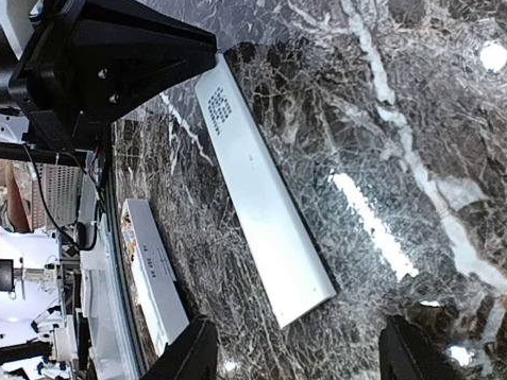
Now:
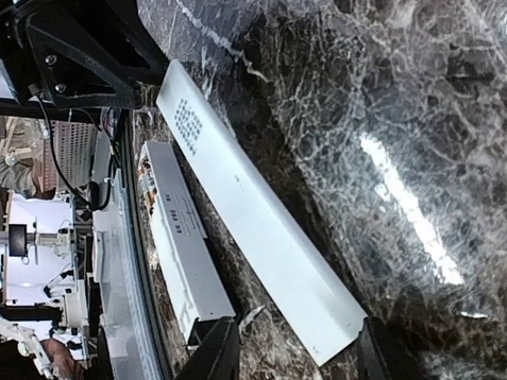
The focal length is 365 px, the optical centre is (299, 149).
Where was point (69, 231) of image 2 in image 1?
[56, 267]
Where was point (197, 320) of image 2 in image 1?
[167, 344]
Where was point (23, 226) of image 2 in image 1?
[10, 261]
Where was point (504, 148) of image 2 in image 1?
[340, 236]
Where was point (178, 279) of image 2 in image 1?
[153, 314]
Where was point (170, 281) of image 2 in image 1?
[148, 316]
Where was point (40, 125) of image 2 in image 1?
[29, 167]
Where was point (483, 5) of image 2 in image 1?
[334, 135]
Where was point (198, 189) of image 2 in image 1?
[169, 241]
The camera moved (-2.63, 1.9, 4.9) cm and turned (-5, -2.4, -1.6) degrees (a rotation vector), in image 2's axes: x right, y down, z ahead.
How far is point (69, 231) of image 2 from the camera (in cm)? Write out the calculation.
Same point in image 1: (56, 267)
Lens distortion: too large to triangulate
Depth ≈ 298.1 cm
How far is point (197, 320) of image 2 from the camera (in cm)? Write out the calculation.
Same point in image 1: (167, 344)
Lens distortion: too large to triangulate
Depth ≈ 14.5 cm
